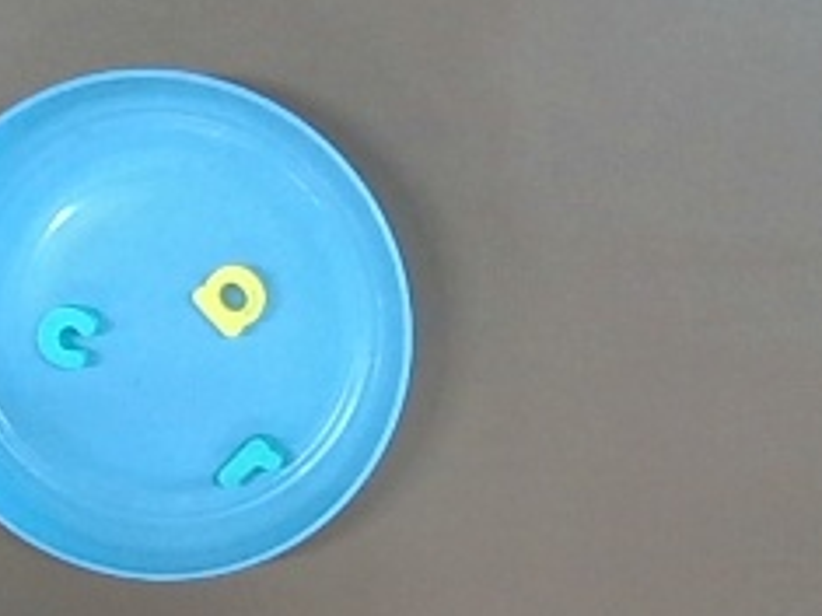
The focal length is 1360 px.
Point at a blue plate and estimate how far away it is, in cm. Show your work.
Position in the image: (155, 288)
Endpoints: (155, 71), (155, 579)
Apparent size = 579 − 71 = 508 px
Real size ≈ 19.7 cm
Distance = focal length × real size / apparent size = 1360 × 19.7 / 508 = 52.7 cm
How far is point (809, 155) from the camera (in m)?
0.523
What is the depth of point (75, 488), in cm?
54.8
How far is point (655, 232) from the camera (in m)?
0.530
